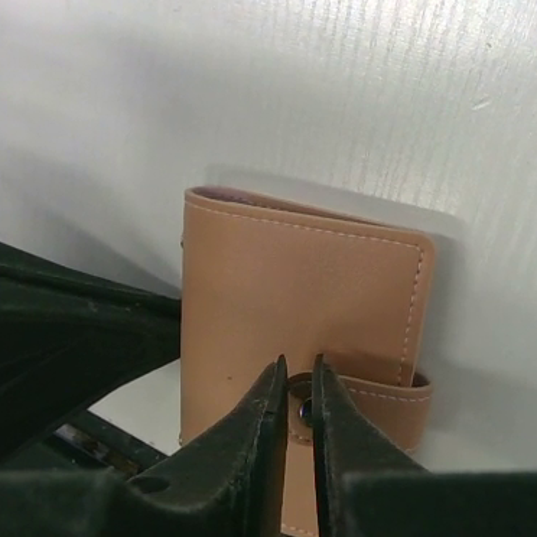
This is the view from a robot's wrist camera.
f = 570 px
### In a straight line, how far is the tan leather card holder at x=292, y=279 from the fingertips? No need to be exact.
3 cm

